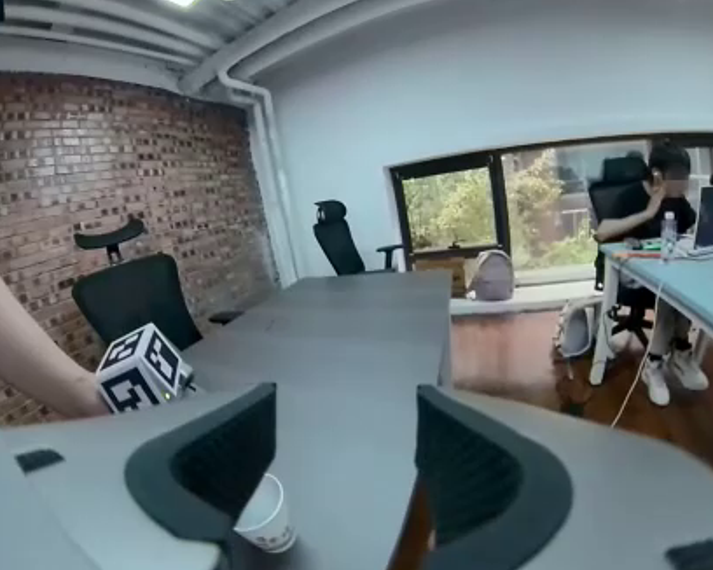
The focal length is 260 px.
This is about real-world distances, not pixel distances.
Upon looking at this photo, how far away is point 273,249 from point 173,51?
79.29 inches

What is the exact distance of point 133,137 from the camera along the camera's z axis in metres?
1.303

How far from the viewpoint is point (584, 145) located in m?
1.573

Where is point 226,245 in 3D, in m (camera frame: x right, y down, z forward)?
(-1.148, -0.330, 2.151)

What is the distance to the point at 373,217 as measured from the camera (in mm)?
2256

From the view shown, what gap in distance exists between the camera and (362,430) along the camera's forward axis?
1.380ft

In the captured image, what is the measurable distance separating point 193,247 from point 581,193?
3.195m

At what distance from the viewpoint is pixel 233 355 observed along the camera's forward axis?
720 mm

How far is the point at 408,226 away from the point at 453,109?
1066 mm

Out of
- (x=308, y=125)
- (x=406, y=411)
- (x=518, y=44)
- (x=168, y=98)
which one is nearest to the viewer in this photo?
(x=406, y=411)

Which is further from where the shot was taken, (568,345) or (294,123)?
(294,123)

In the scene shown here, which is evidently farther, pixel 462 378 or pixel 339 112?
pixel 339 112

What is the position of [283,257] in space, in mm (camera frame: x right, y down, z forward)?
(-689, -251, 2435)

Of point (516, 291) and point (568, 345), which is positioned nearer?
point (568, 345)

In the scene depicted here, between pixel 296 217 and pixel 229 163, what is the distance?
0.828 m

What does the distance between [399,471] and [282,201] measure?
2.270m

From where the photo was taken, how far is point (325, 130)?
2.056m

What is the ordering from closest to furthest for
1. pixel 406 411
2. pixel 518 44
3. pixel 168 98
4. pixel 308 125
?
1. pixel 406 411
2. pixel 518 44
3. pixel 168 98
4. pixel 308 125

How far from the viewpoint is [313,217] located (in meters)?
2.418

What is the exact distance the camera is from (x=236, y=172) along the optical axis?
7.354 feet

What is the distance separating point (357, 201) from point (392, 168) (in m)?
0.423

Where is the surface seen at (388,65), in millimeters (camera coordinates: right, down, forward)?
(275, -1743, 1681)

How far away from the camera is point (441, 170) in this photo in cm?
204.7
